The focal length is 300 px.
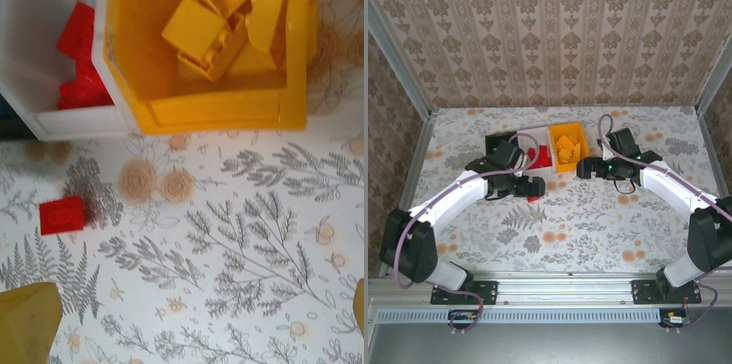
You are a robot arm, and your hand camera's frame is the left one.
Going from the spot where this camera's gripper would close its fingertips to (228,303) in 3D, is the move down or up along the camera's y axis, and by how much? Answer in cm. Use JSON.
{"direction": "down", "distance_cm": 5.6}

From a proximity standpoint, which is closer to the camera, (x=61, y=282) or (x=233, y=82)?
(x=233, y=82)

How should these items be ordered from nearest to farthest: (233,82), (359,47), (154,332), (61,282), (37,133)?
(359,47) → (233,82) → (154,332) → (37,133) → (61,282)

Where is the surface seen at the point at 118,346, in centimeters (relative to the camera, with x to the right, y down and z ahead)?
(-5.6, 14.6, 26.7)

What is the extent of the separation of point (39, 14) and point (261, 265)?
0.288 m

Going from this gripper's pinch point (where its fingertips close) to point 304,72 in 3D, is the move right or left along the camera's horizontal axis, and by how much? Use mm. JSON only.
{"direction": "right", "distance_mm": 57}

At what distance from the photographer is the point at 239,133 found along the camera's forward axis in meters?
0.227

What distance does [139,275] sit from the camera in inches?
10.29

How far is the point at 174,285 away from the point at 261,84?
0.569 feet

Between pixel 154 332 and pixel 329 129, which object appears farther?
pixel 154 332

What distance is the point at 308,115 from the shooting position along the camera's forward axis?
0.203 m

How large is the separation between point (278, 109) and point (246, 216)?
8.3cm

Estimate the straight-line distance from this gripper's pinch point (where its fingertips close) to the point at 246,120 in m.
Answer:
0.128

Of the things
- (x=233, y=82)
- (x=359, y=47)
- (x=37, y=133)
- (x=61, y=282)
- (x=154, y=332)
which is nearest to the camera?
(x=359, y=47)

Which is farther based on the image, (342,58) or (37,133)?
(37,133)

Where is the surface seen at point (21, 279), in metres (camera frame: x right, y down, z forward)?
(-0.175, 0.107, 0.336)

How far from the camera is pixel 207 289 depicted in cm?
23.0

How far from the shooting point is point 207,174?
238mm

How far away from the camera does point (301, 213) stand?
0.200 meters

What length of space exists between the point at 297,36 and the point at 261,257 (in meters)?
0.146

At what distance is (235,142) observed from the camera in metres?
0.228

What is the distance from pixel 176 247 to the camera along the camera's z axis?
0.246m

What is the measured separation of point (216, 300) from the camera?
0.226m

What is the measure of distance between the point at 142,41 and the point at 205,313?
0.206 meters

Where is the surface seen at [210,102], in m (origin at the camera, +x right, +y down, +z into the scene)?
(0.019, -0.052, 0.191)

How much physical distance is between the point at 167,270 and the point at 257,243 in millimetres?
82

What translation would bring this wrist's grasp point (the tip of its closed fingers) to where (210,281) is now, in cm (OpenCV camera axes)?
(1.4, 4.1, 13.6)
